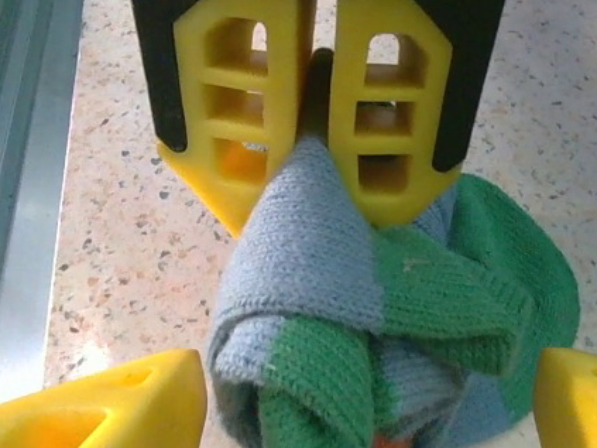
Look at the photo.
How far do I need to slide sideways to line up with the grey-blue sock located at 387,322? Reply in plain English.
My estimate is 3 millimetres to the right.
Along the direction of approach, how far does the roll located at 323,188 lie ahead of the tips? Reply in plain English.
17 millimetres forward.
What lateral correction lines the TCP up with the roll located at 323,188? Reply in plain English.
8 millimetres to the left or so.
Up-down offset from the TCP line to the grey-blue sock located at 387,322, per the wrist camera? Reply in plain English.
Around 15 millimetres up, I think.
For the roll located at 323,188, give the up-or-down offset from the gripper's boresight in the wrist image. Reply in plain English.
Estimate: 27 millimetres up.
